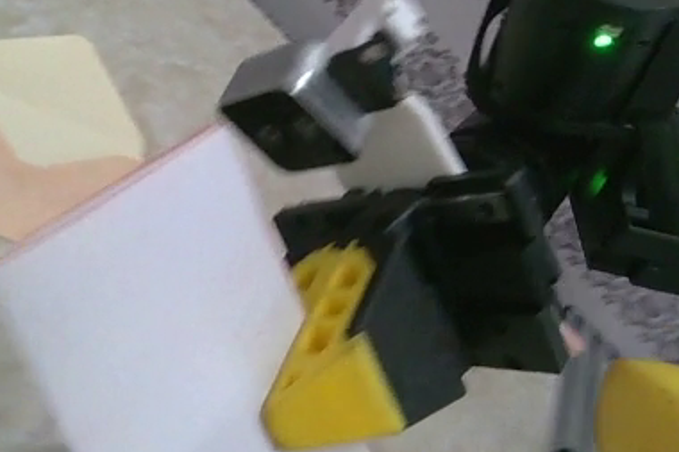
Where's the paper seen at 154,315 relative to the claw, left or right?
Left
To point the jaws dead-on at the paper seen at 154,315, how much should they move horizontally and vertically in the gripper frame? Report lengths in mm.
30 mm to the left and 49 mm down
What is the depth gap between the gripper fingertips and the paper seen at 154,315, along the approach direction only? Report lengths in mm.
72 mm
